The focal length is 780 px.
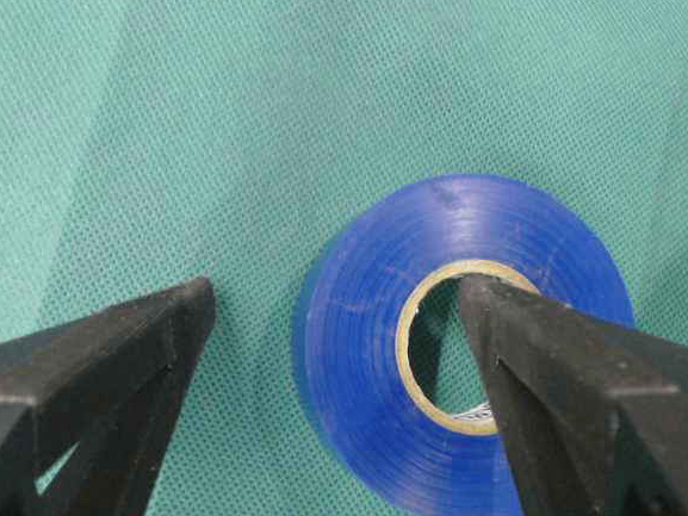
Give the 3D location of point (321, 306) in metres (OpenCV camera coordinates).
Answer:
(-0.005, 0.010, 0.156)

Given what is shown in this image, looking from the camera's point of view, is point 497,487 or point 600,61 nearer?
point 497,487

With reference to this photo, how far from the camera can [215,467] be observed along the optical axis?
16.6cm

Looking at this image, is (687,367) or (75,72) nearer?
(687,367)

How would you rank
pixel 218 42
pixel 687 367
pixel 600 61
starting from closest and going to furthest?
1. pixel 687 367
2. pixel 218 42
3. pixel 600 61

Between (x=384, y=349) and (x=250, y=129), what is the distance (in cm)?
5.8

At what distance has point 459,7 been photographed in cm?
19.0

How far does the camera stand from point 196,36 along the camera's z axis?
174 millimetres

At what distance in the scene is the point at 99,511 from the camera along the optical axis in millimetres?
117

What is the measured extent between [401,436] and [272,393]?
31mm

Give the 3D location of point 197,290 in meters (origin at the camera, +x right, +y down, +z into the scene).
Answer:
(-0.030, 0.007, 0.157)

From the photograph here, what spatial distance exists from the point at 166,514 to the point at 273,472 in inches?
0.95

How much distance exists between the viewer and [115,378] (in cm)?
10.9

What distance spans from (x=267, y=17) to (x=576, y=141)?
81 millimetres

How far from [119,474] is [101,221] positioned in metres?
0.061

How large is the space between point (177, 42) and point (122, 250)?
0.048 meters

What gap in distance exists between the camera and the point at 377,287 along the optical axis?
0.159 m

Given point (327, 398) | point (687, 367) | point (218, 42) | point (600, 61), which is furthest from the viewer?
point (600, 61)

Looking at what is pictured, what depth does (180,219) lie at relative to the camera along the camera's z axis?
0.169 meters

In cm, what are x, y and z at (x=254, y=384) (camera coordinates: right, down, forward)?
(-2.0, 2.8, 16.9)

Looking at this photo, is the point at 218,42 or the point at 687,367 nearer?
the point at 687,367

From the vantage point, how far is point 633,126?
198mm

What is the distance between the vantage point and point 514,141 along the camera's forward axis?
18.9 centimetres
